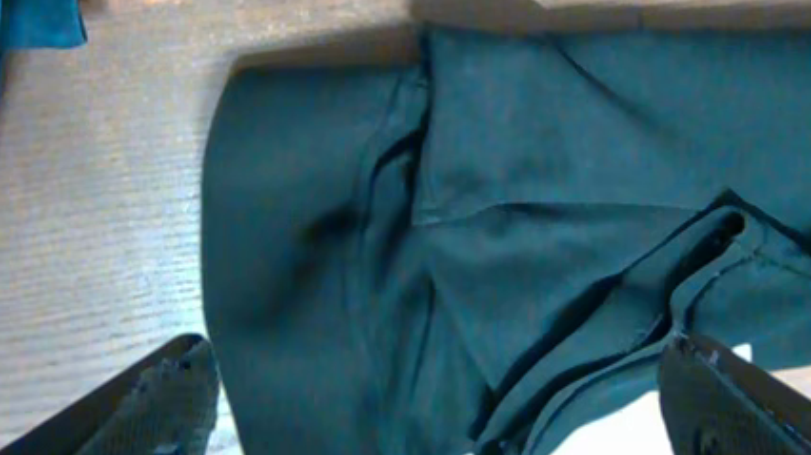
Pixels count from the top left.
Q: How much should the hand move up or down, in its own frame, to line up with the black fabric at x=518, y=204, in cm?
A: 5.8 centimetres down
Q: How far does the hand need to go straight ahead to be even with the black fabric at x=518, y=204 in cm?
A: Around 14.2 centimetres
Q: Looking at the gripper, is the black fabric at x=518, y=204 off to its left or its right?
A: Right
